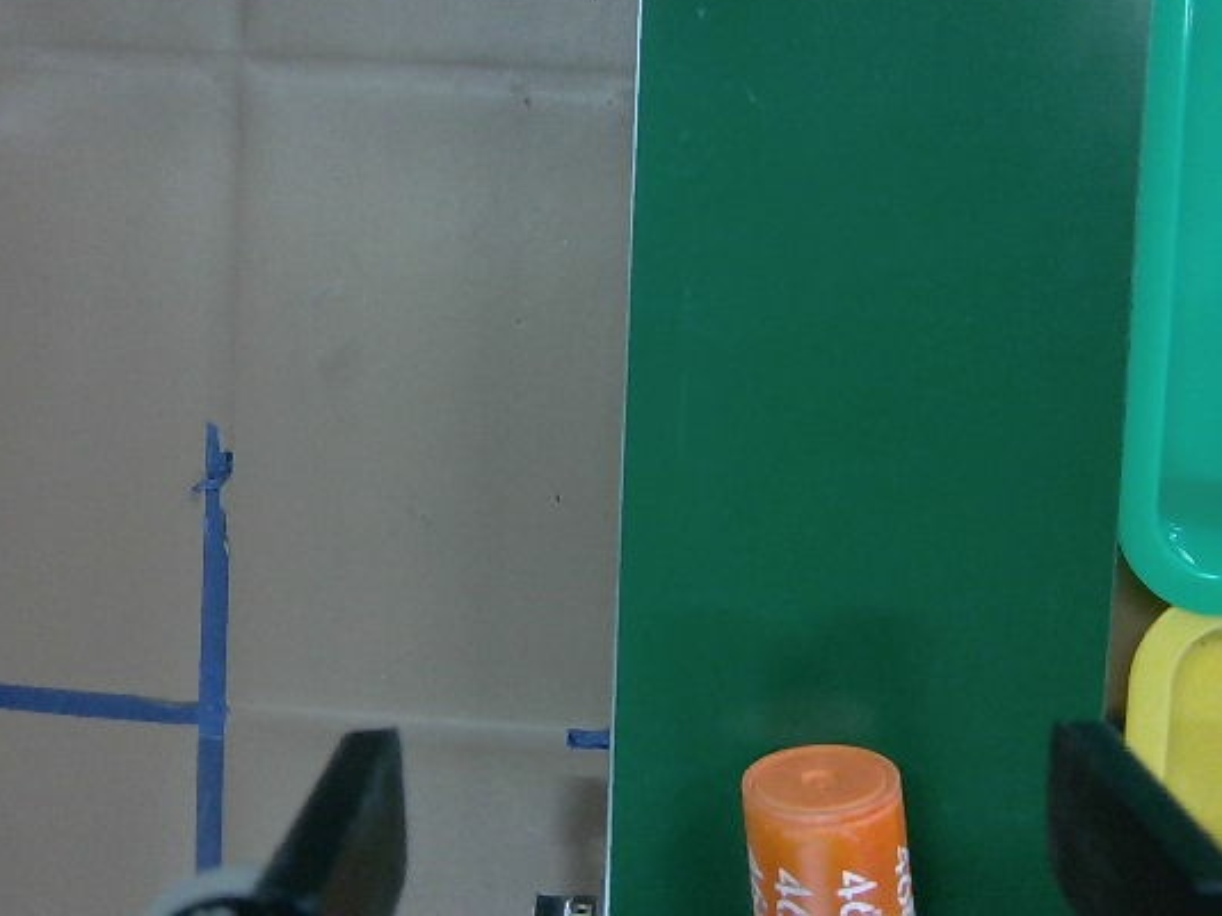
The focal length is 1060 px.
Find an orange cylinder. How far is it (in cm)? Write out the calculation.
Position in the image: (823, 802)
Edge pixels: (749, 841), (903, 825)
Span in pixels = √((903 − 749)² + (841 − 825)²) = 155 px
Physical span ≈ 4.2 cm
Distance = focal length × physical span / span in pixels = 1060 × 4.2 / 155 = 28.7 cm
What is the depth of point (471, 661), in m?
0.399
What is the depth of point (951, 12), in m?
0.305
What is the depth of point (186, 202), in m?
0.394
